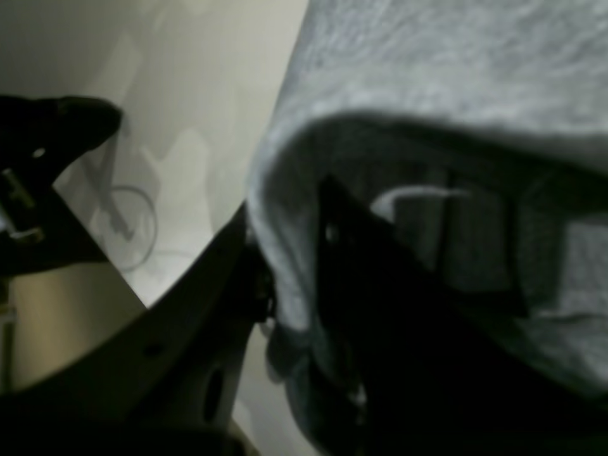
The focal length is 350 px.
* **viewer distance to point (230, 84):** 20.0 centimeters
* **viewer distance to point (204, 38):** 20.9 centimeters
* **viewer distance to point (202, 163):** 22.4 centimeters
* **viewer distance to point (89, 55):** 29.3 centimeters
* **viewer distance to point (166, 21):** 22.8 centimeters
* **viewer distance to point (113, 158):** 29.2 centimeters
